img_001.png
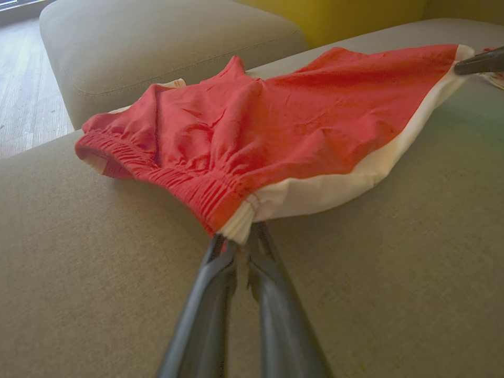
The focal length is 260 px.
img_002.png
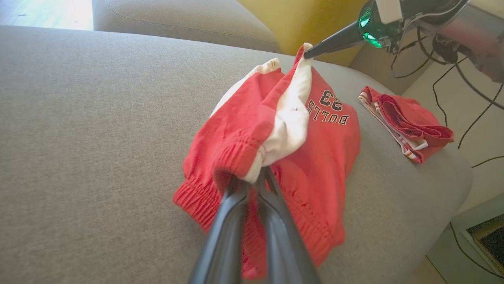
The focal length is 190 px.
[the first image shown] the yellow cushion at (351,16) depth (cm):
61.0
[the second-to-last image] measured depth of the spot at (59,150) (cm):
26.5
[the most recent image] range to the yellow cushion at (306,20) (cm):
65.3
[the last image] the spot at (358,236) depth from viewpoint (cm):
19.7
